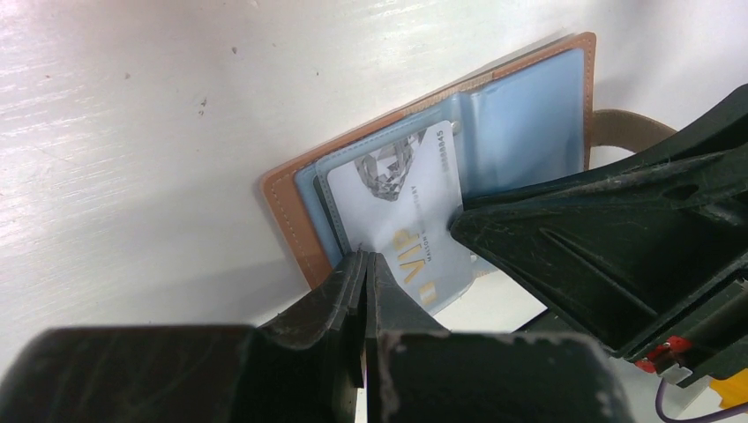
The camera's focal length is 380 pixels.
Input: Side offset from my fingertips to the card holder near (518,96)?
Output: 0.063 m right, more or less.
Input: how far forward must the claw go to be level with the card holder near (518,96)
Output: Around 0.060 m forward.
